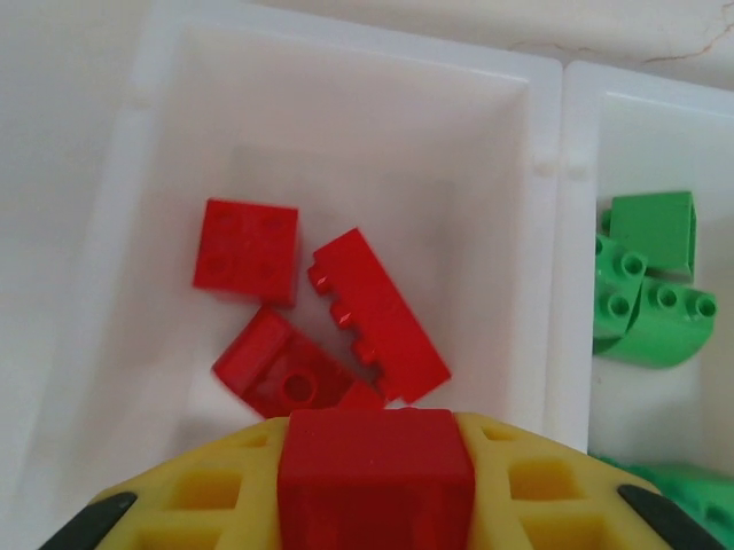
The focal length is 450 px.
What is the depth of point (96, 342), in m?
0.110
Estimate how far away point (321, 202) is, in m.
0.195
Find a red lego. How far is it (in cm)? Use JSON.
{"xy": [371, 480], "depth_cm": 6.2}
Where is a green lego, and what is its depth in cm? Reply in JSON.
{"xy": [654, 224], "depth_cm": 18.3}
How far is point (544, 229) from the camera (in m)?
0.122
